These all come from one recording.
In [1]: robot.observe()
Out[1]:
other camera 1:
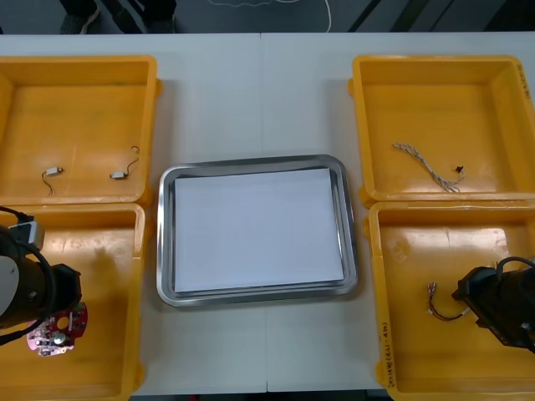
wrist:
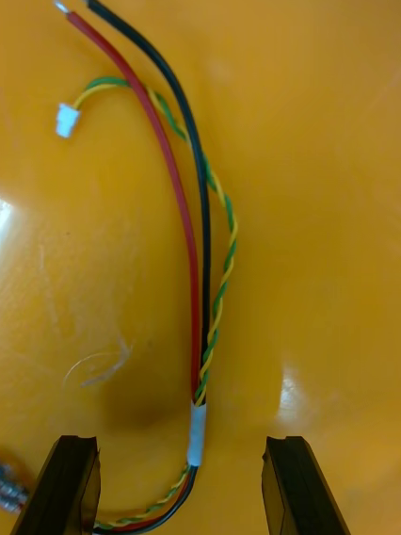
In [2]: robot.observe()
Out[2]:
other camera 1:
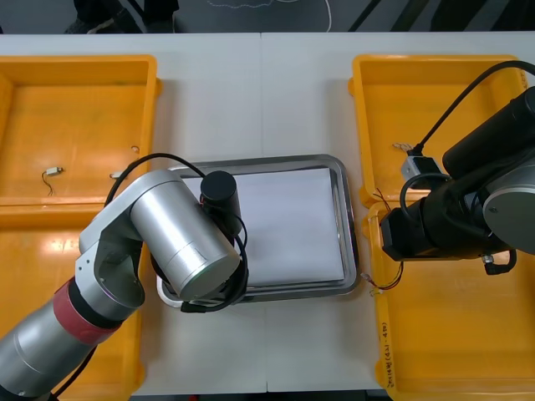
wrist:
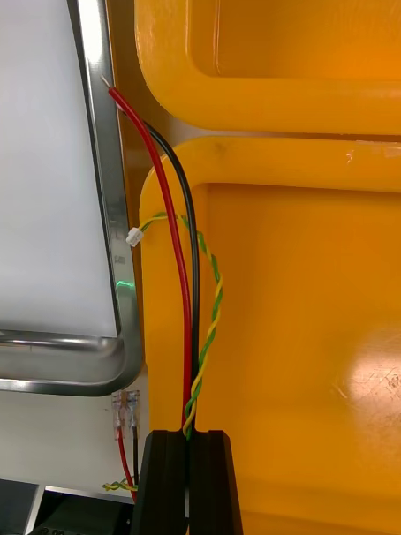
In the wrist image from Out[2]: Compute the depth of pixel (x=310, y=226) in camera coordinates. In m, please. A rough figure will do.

0.19 metres

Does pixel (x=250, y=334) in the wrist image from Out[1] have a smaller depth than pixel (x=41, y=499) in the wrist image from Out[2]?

yes

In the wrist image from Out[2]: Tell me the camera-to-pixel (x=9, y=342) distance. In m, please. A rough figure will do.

0.23 metres

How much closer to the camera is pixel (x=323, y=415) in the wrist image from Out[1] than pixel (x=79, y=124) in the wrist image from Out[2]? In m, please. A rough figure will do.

0.06 metres

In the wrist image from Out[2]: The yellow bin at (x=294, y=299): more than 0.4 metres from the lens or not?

no

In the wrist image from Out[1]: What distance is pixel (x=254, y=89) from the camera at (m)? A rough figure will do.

0.08 metres

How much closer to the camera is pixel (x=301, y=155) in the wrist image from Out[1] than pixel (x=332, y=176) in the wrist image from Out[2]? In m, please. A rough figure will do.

0.03 metres

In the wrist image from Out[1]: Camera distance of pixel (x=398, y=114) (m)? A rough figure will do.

0.08 metres

